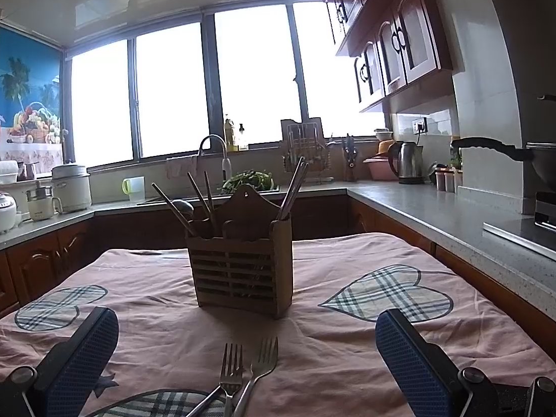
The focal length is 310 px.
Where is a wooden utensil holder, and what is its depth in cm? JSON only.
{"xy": [248, 274], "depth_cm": 42.9}
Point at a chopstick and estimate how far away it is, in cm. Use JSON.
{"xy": [203, 404], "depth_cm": 25.1}
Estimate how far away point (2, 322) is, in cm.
39.3
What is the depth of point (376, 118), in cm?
207.9
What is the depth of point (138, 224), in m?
1.64
